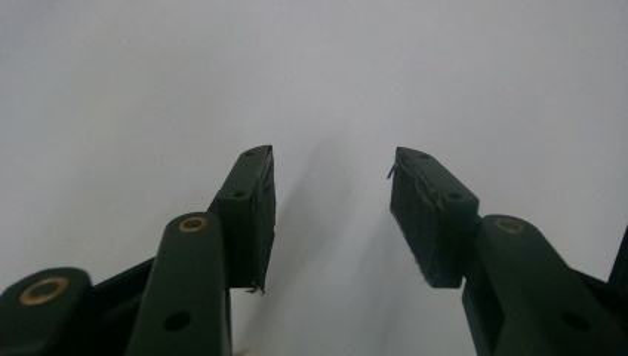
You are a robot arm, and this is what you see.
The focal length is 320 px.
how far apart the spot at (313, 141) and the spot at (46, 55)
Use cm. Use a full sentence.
The real-world distance between the spot at (313, 141) and the spot at (46, 55) is approximately 12.4 cm.
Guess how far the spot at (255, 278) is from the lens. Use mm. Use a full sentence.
Relative to the camera, the spot at (255, 278) sits at a depth of 81 mm.
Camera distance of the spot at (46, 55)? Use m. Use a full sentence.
The z-distance from the camera to the spot at (46, 55) is 0.141 m.
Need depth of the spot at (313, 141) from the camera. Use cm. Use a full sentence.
The depth of the spot at (313, 141) is 14.5 cm.
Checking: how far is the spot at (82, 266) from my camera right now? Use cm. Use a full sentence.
The depth of the spot at (82, 266) is 12.8 cm.
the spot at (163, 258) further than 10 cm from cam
No.
